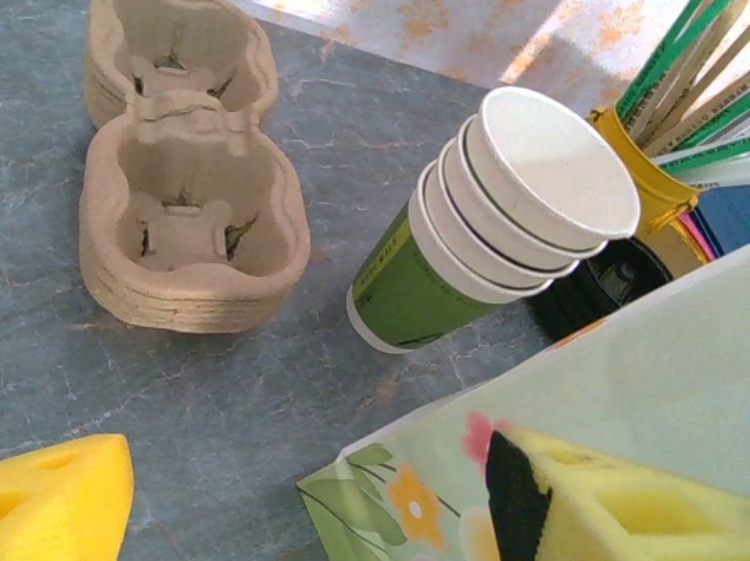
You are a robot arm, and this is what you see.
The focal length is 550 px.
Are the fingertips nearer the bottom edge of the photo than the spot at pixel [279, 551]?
no
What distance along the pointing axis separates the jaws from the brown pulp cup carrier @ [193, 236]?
20.1 centimeters
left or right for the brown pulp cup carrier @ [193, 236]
left
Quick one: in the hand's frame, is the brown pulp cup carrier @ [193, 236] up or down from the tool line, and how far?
4.6 centimeters down
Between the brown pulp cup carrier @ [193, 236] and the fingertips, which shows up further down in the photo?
the fingertips
